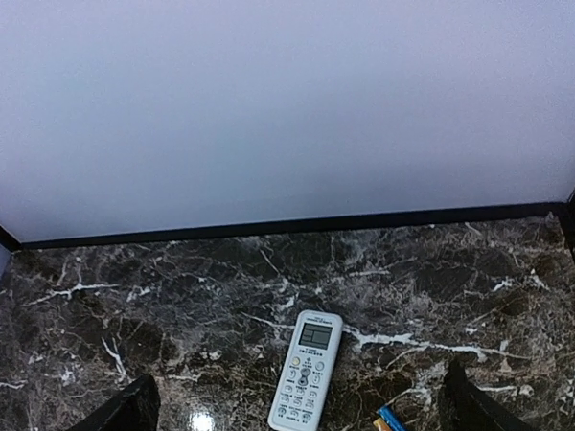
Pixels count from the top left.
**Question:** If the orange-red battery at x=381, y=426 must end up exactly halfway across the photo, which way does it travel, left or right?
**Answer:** left

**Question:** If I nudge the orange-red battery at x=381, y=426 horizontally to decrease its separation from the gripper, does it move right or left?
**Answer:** left

